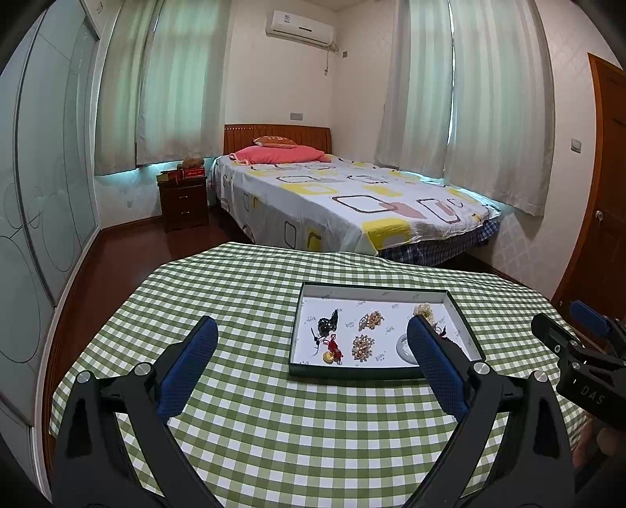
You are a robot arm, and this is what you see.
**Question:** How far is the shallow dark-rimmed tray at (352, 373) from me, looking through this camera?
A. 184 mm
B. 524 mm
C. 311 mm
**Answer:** C.

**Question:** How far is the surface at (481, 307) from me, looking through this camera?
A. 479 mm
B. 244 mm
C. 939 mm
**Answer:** A.

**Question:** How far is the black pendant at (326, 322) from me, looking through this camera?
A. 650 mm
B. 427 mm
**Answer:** B.

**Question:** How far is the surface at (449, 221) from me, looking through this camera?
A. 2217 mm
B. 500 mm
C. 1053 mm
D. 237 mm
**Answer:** C.

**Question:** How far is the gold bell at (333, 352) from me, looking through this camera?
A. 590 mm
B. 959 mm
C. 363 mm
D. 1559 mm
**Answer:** C.

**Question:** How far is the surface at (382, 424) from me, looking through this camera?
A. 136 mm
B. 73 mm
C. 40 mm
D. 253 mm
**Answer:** D.

